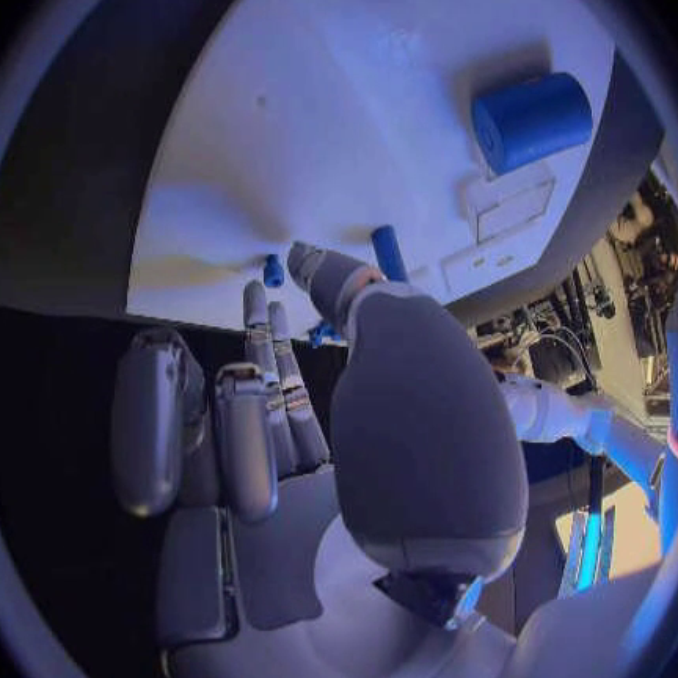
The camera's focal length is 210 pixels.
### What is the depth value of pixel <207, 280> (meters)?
0.142 meters.

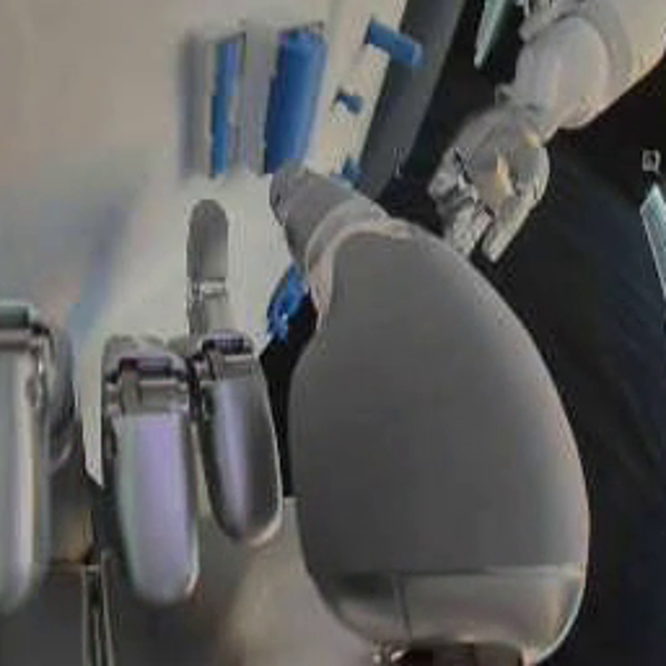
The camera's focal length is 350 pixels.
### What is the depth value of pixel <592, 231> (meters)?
1.637 meters.

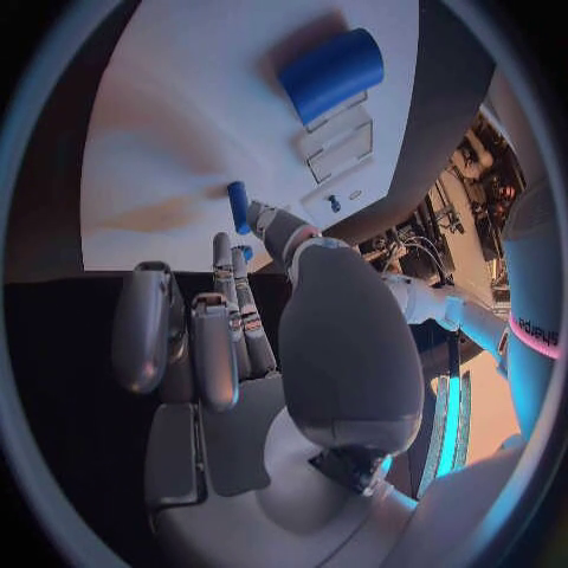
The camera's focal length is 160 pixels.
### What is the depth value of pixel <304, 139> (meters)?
0.115 meters.

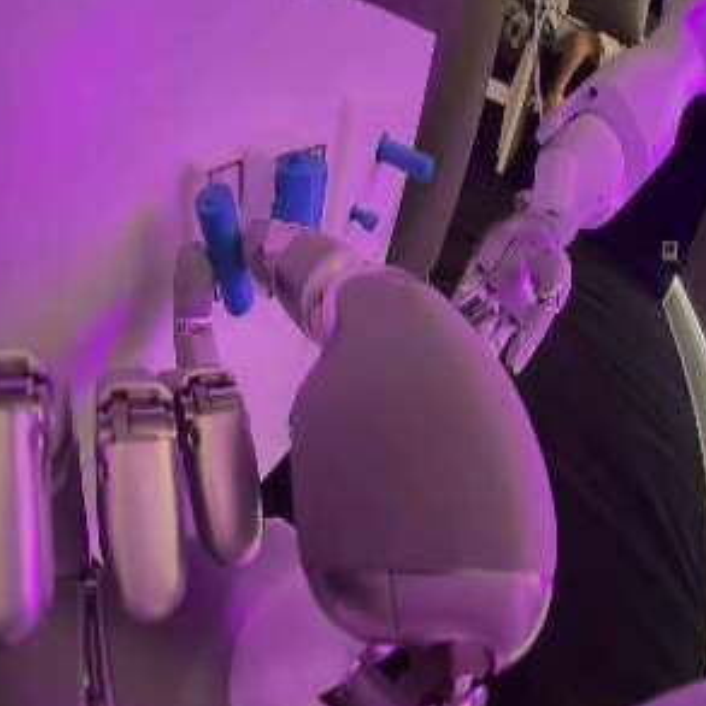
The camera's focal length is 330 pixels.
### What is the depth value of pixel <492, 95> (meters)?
1.233 meters.

